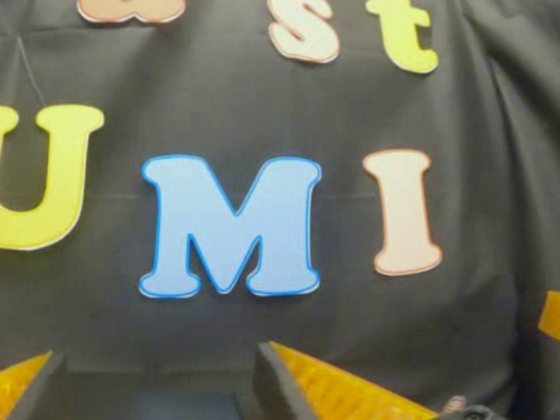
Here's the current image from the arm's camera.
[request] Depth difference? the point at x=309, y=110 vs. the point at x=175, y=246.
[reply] The point at x=309, y=110 is 133 mm farther back.
